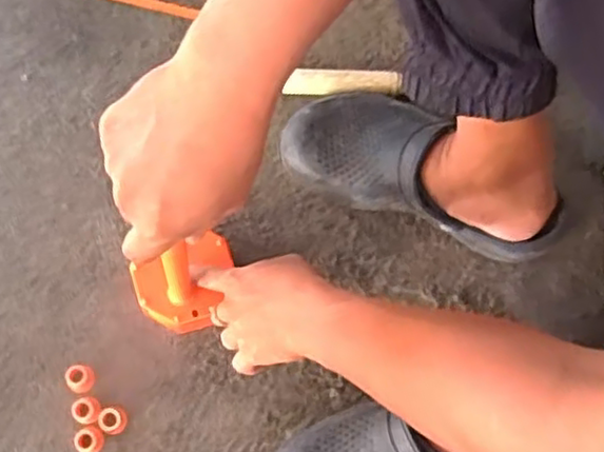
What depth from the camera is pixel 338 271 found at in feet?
2.42

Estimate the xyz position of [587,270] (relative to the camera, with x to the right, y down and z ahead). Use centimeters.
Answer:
(29.6, 4.9, 76.4)

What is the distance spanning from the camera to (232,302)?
577 millimetres

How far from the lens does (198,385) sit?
69.0 cm

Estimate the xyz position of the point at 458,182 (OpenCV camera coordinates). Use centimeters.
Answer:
(13.7, -3.7, 64.8)

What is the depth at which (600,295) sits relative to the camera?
0.76 m

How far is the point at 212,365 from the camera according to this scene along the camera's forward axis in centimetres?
69.6

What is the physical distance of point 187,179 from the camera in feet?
1.23

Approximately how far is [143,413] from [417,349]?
0.38m

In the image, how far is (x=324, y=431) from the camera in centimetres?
64.1

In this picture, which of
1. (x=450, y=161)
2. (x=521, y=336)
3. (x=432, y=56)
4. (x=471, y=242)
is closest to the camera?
(x=521, y=336)

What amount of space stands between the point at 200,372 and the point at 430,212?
0.27m

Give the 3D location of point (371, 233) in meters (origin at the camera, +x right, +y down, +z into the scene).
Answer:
(0.071, 0.009, 0.746)

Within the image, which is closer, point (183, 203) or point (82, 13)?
point (183, 203)

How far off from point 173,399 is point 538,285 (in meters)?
0.39

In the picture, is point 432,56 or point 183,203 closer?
point 183,203

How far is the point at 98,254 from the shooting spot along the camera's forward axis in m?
0.71

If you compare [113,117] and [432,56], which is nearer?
[113,117]

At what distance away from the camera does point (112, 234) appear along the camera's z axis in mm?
723

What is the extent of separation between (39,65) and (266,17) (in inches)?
19.78

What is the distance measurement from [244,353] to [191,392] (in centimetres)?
14.2

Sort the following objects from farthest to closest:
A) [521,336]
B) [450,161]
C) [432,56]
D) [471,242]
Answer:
[471,242]
[450,161]
[432,56]
[521,336]

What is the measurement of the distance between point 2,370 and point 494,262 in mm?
517
